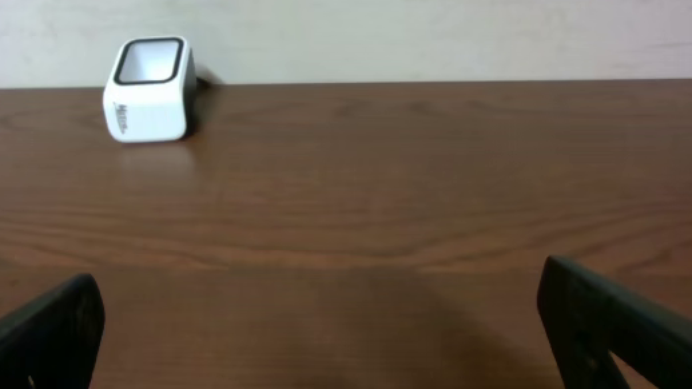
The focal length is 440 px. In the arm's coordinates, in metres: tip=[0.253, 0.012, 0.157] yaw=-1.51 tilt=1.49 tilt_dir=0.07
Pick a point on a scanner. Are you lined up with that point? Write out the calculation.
Scanner: at (150, 91)
Going straight down, the gripper lands: below the picture
Error right in the picture ≈ -0.179 m
Error up in the picture ≈ 0.368 m
Picture right, in the arm's axes = (cos(yaw), sin(yaw)) = (cos(-1.51), sin(-1.51)) = (0.061, -0.998)
Picture up, in the arm's axes = (-sin(yaw), cos(yaw)) = (0.998, 0.061)
Move = error right × picture right + error up × picture up = -0.179 × (0.061, -0.998) + 0.368 × (0.998, 0.061) = (0.356, 0.201) m
New position = tip + move = (0.253, 0.012) + (0.356, 0.201) = (0.609, 0.213) m
Distance to move = √(0.356² + 0.201²) = 0.409 m
Lined up (within 0.02 m)? 0.409 ≥ 0.02, so no
